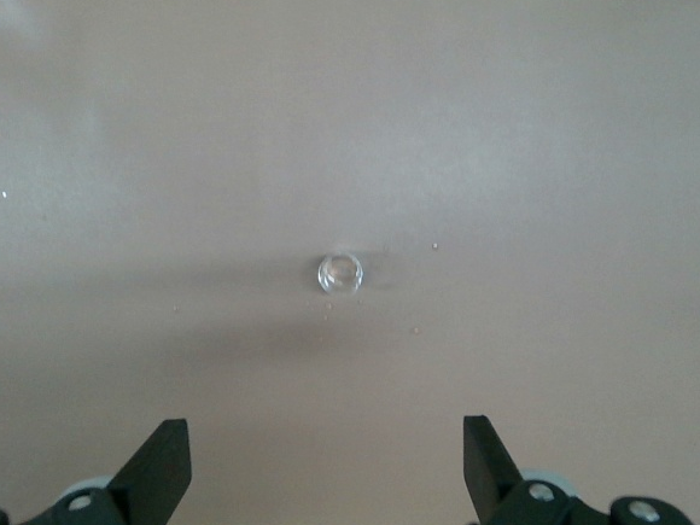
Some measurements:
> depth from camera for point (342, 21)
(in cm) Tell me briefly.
Somewhere near 56.3 centimeters.
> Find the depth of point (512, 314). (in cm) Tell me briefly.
Estimated at 60.2 centimeters.
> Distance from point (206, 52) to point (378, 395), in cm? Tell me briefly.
About 48.8 centimeters.
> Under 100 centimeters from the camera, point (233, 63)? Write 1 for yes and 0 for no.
1
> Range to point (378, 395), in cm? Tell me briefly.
About 62.1 centimeters.
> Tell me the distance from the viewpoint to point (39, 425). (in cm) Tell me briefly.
I'd estimate 64.1 centimeters.
